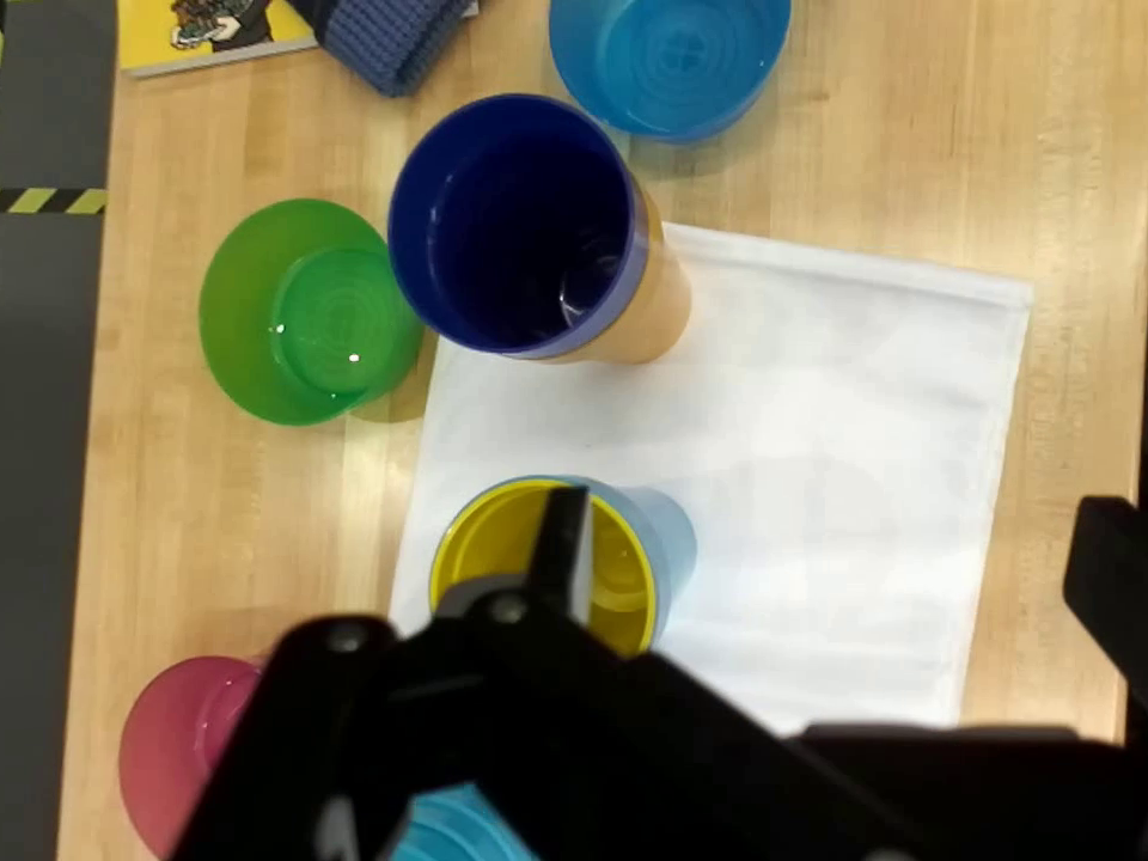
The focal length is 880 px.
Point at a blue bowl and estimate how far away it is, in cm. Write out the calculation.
Location: (675, 67)
Edge pixels: (557, 72), (771, 72)
Size in pixels = 771 - 557 = 214 px
True size ~ 11.0 cm
Distance = focal length * true size / size in pixels = 880 * 11.0 / 214 = 45.2 cm
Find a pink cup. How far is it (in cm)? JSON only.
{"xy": [175, 747], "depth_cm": 50.2}
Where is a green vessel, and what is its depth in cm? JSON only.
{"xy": [310, 313], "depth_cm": 51.4}
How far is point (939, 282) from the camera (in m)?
0.44
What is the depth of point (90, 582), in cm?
54.5
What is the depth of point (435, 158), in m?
0.31
